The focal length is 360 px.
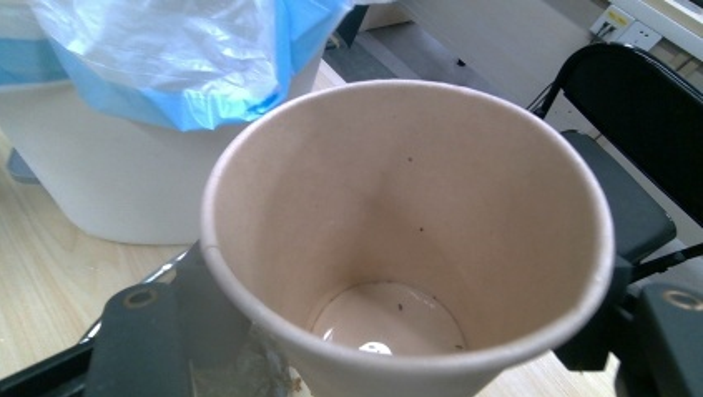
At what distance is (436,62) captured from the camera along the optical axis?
189.7 cm

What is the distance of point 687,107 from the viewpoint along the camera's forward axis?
586mm

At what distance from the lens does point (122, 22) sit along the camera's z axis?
125 mm

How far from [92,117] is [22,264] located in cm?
17.2

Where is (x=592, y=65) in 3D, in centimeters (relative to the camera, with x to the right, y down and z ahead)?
(48.0, -26.5, 71.5)

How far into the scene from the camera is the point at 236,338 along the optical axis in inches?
2.94

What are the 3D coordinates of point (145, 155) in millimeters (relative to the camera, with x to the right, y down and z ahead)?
(-119, -25, 208)

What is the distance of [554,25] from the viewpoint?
1.24 meters

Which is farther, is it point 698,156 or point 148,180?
point 698,156

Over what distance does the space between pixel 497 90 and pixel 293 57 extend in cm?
152.2

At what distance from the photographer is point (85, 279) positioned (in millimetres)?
271

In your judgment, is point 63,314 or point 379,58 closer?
point 63,314

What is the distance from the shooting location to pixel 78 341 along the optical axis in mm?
248

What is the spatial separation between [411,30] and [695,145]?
65.81 inches

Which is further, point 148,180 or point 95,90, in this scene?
point 148,180

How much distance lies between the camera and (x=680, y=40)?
3.247 feet

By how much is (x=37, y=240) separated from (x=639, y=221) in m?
1.15

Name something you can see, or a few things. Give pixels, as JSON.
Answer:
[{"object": "cup", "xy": [406, 225]}]
